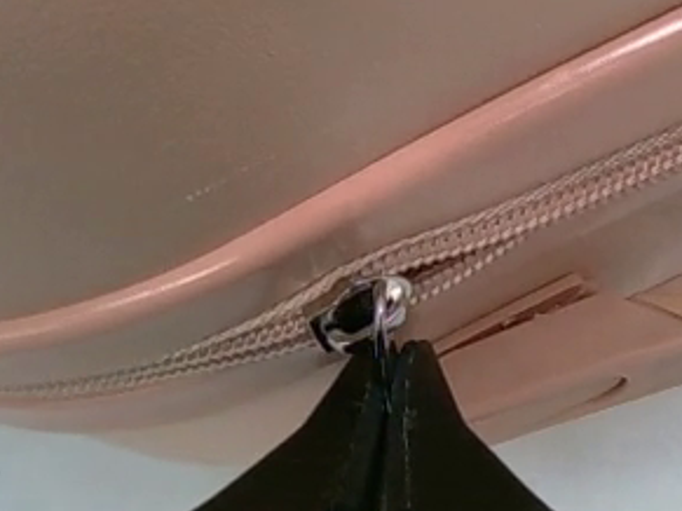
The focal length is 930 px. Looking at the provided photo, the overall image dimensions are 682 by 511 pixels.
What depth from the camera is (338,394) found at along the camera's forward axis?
0.119m

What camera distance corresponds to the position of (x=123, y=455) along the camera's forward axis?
26.3 centimetres

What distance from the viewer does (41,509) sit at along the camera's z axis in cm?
26.4

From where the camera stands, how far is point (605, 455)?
0.724 feet

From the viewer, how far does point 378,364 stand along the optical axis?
13.2 cm
